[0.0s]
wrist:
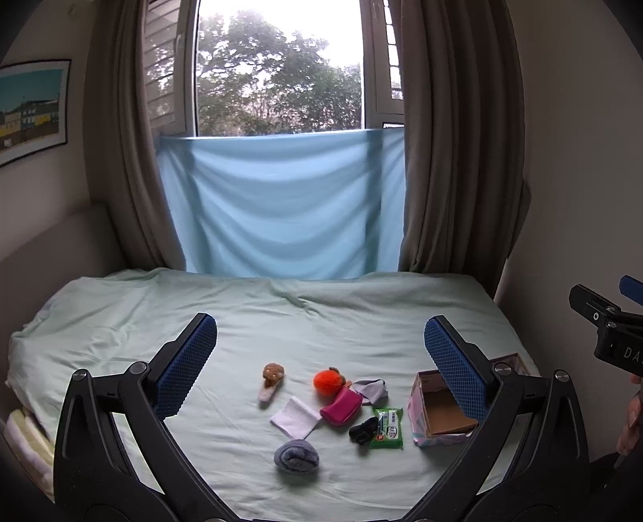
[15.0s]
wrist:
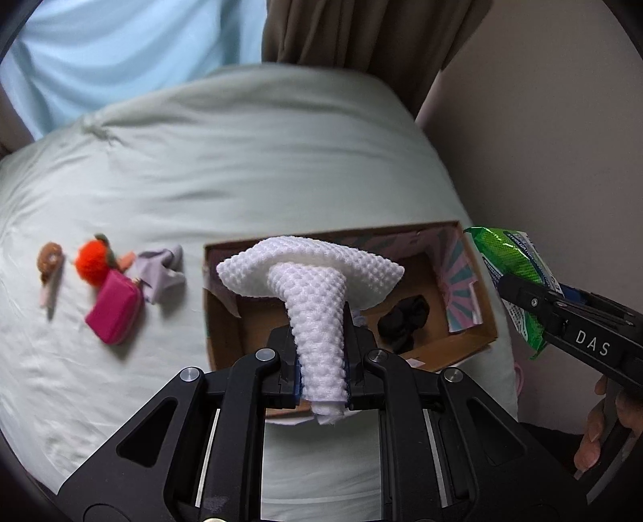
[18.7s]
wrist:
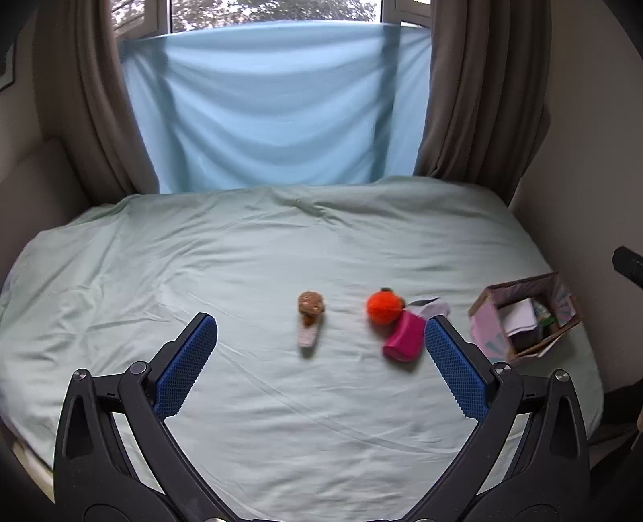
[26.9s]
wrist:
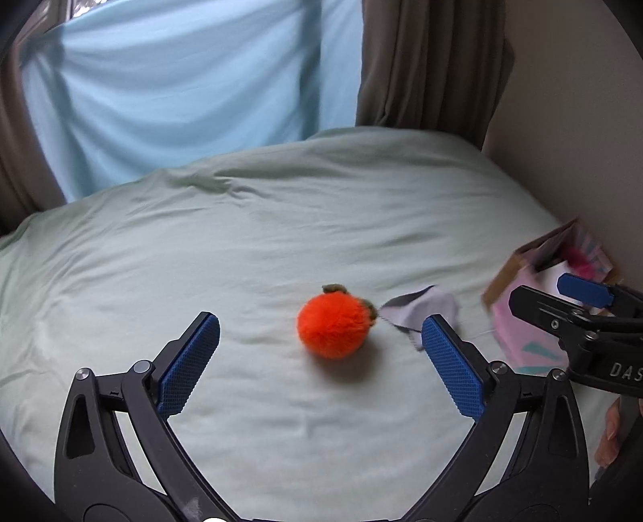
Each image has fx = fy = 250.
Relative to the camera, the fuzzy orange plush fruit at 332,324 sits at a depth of 225 mm.
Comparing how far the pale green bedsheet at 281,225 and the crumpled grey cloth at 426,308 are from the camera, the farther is the pale green bedsheet.
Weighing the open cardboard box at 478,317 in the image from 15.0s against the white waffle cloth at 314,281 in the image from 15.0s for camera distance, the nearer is the white waffle cloth.
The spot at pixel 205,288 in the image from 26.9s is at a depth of 311 mm.
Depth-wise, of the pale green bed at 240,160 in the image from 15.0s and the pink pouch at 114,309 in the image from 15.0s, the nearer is the pink pouch.
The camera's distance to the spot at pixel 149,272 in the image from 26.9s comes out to 320 mm.
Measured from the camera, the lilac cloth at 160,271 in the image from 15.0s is 271 mm away.
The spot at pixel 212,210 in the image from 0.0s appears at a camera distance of 1204 mm.
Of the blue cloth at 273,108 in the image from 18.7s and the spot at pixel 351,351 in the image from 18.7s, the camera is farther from the blue cloth at 273,108 in the image from 18.7s.
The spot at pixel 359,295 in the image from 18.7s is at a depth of 558 mm.
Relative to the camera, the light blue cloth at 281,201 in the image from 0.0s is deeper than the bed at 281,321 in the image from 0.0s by 325 mm.
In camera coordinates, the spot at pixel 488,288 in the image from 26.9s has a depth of 289 mm.
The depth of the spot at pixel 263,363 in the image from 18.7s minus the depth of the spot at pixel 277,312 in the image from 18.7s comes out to -84 mm.
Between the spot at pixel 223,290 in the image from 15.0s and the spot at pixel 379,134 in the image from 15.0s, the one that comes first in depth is the spot at pixel 223,290 in the image from 15.0s.
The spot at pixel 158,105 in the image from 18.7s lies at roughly 757 mm from the camera.
